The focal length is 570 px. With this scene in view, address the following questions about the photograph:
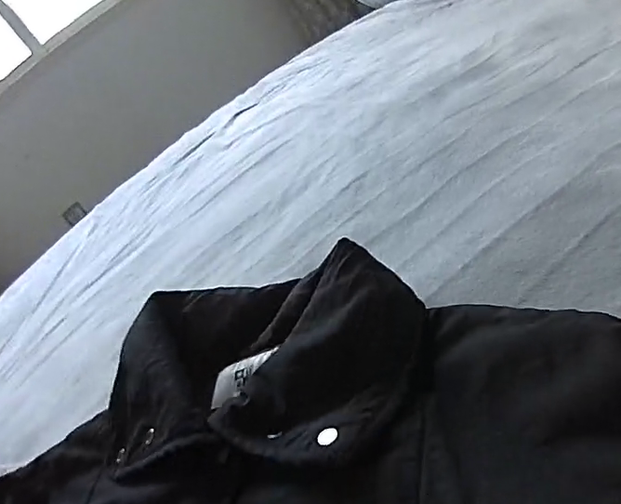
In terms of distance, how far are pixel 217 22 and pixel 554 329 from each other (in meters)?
2.180

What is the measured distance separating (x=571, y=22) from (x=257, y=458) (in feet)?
2.563

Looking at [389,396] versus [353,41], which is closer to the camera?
[389,396]

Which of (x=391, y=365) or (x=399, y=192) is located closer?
(x=391, y=365)

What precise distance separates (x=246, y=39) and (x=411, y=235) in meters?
1.953

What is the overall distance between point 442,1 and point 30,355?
1.098 meters

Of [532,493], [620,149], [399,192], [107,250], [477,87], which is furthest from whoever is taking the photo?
[107,250]

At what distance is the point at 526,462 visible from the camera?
20.1 centimetres

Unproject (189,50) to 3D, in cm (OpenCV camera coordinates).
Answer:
(-46.2, -81.0, 213.7)

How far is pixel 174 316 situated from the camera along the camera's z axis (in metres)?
0.422

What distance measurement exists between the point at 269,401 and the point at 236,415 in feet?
0.065

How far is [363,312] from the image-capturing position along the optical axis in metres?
0.312

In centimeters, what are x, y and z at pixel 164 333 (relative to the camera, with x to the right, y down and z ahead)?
(-10.8, 5.7, 41.4)

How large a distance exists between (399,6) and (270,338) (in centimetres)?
127.7

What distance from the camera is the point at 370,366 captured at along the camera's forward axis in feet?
0.949

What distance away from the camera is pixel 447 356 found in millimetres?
264

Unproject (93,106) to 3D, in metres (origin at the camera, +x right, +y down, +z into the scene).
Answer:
(-0.808, -0.596, 2.060)

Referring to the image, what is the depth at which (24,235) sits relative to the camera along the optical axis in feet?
6.754

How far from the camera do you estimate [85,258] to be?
0.938 m

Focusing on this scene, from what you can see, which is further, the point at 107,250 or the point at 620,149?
the point at 107,250

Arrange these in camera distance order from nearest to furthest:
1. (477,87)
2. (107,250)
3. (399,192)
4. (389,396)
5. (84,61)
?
(389,396) → (399,192) → (477,87) → (107,250) → (84,61)

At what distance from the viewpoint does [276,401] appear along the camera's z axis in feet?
0.975

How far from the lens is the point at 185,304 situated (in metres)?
0.424
